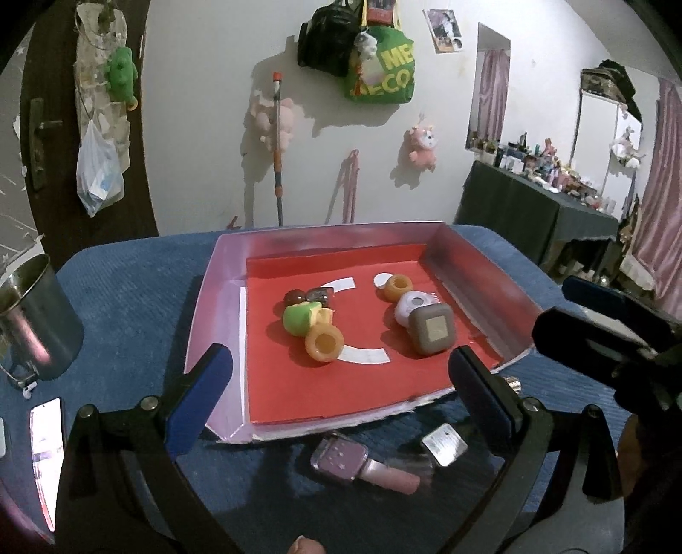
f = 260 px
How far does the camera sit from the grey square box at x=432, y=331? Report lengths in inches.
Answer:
9.6 inches
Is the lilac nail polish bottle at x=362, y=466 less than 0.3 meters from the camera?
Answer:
yep
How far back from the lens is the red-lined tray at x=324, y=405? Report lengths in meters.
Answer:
0.201 meters
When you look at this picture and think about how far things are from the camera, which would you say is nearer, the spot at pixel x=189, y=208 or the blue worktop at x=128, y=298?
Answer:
the blue worktop at x=128, y=298
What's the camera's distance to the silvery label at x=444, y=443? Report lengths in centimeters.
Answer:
15.5 centimeters
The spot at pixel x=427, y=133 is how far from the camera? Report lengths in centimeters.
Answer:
115.8 centimeters
